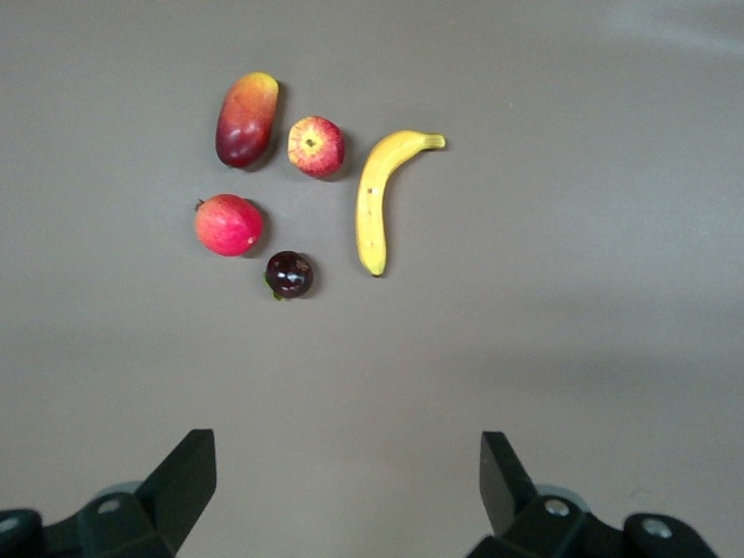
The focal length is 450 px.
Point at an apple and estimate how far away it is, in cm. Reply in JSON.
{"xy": [314, 148], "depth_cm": 52.5}
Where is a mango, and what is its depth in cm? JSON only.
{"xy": [247, 117], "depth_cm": 53.9}
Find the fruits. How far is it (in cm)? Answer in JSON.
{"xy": [290, 274], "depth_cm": 55.7}
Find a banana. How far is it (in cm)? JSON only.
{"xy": [379, 198], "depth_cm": 54.9}
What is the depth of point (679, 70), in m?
0.539
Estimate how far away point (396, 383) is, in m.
0.606
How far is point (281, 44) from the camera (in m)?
0.579
